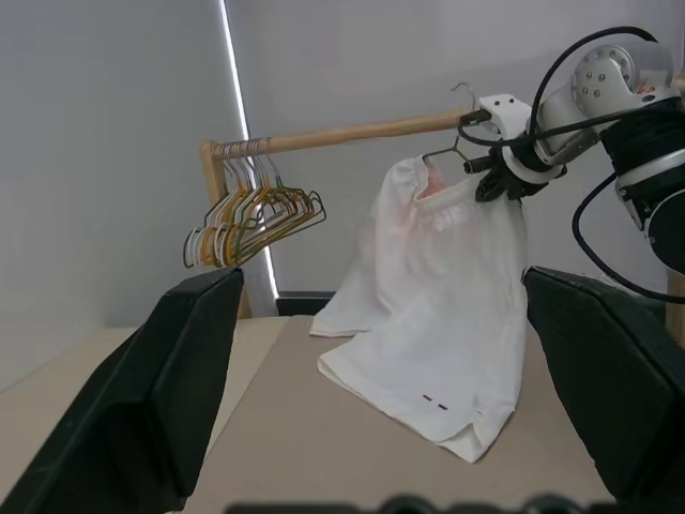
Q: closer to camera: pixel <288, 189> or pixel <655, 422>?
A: pixel <655, 422>
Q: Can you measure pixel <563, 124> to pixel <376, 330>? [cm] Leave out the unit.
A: 37.0
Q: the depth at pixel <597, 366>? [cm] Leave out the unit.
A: 7.4
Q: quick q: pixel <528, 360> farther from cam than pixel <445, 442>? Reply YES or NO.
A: YES
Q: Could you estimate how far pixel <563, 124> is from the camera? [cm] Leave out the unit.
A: 37.8
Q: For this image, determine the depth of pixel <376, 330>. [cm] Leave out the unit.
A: 62.9
